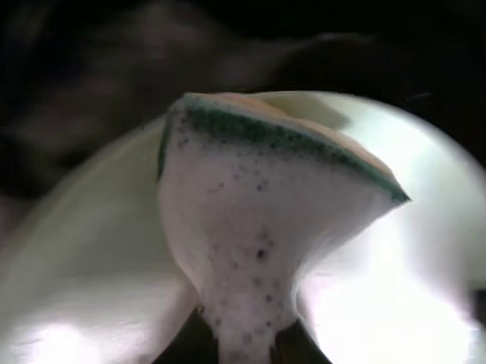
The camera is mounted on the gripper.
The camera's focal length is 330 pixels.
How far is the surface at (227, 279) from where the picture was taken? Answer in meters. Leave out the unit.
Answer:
0.073
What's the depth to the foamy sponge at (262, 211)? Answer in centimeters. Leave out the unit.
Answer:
7.5
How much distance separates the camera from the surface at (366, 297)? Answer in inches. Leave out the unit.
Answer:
4.3
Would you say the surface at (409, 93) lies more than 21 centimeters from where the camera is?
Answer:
no
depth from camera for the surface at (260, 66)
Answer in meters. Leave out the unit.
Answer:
0.108
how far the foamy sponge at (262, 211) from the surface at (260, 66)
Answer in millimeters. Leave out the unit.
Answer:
55
